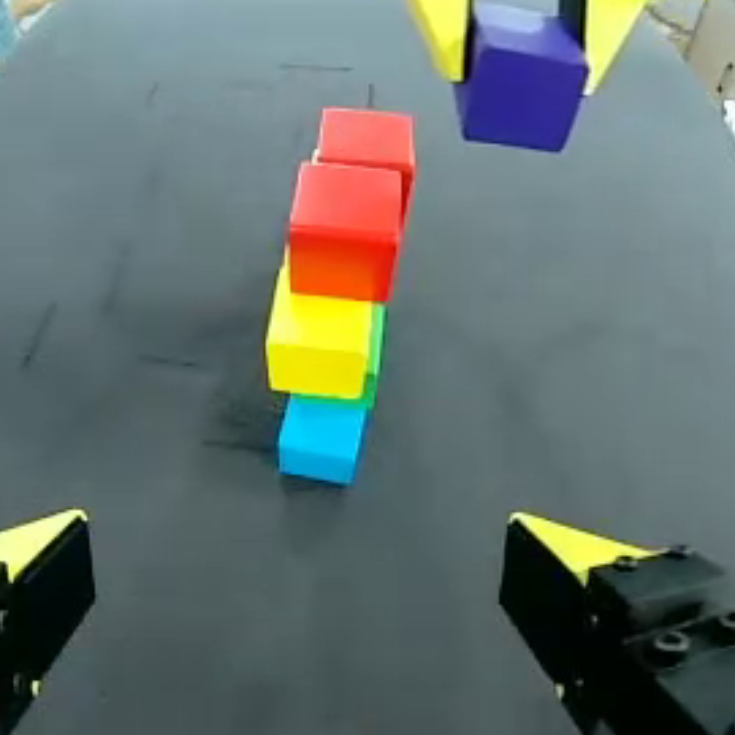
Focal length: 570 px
Prompt: To drag the red cube @ (x=343, y=234) away from the purple cube @ (x=519, y=98), should I pull it rightward in the picture?
Response: No.

Prompt: Would the purple cube @ (x=519, y=98) have to move leftward in the image to sit directly above or below the yellow cube @ (x=318, y=334)?
Response: Yes.

